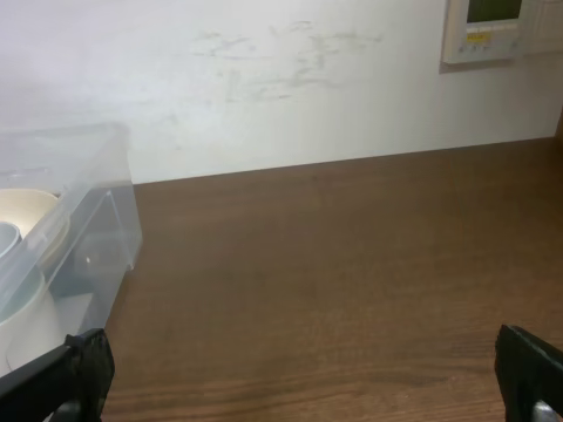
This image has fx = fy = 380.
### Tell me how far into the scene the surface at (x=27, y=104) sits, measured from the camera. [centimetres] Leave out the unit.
54.7

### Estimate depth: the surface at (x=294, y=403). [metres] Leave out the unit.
0.262

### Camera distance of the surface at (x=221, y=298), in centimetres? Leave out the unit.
36.3

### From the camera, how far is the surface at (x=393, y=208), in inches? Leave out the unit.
19.1

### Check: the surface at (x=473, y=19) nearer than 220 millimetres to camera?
No

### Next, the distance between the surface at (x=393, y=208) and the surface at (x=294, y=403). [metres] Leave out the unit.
0.294

